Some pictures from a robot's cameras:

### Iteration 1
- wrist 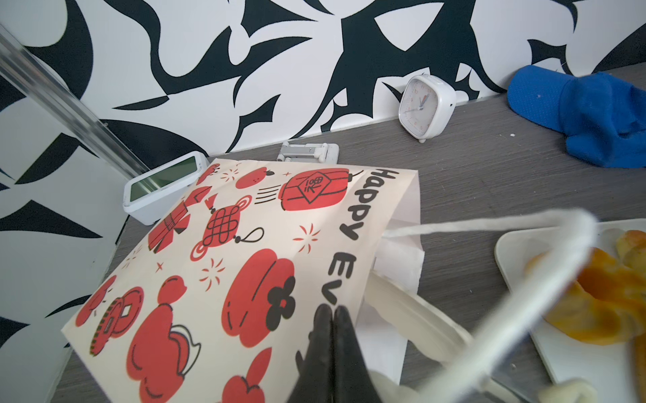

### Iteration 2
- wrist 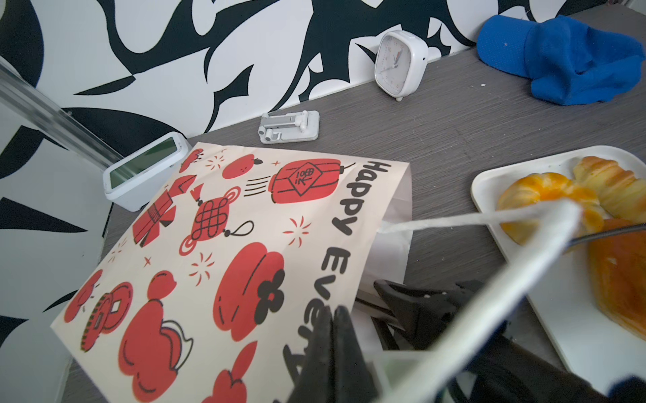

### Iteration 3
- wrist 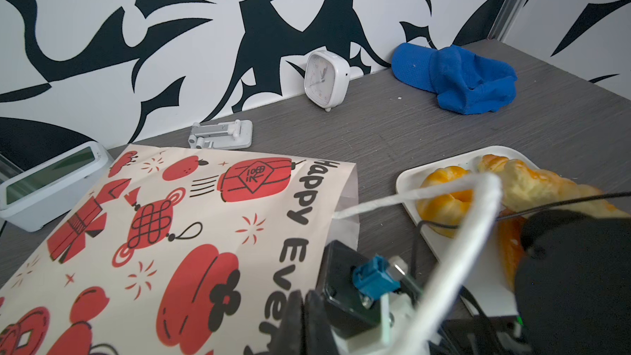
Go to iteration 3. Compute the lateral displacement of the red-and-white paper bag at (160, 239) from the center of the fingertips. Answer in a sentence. The side offset from the fingertips to the red-and-white paper bag at (160, 239) works out to 9.8 cm left.
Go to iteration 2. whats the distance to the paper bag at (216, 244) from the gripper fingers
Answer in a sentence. The straight-line distance between the gripper tips and the paper bag at (216, 244) is 11.7 cm.
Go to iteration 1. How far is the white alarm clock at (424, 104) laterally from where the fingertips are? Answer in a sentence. The left/right displacement of the white alarm clock at (424, 104) relative to the tool tip is 16.8 cm right.
